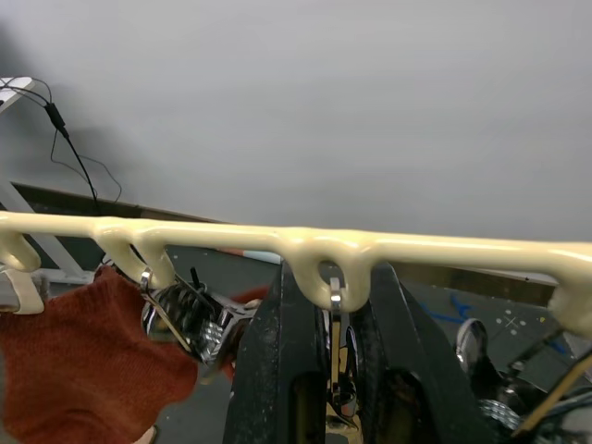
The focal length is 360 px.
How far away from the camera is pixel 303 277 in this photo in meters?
0.070

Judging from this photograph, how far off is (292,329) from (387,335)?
0.056ft

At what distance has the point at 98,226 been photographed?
78 millimetres

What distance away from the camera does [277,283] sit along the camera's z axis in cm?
7.6

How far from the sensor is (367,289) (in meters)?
0.069

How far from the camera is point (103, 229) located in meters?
0.077

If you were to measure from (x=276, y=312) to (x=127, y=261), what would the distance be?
3.8 centimetres

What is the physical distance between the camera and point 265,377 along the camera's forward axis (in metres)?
0.061

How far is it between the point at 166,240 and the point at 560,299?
0.253ft

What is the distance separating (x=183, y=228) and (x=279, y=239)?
20 millimetres

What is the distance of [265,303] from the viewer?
0.072 metres

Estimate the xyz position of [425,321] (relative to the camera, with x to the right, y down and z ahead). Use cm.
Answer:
(2.5, 2.0, 6.9)

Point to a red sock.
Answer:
(83,360)

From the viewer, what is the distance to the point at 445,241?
0.062 meters

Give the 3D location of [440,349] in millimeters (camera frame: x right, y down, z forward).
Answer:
(26, 23, 64)
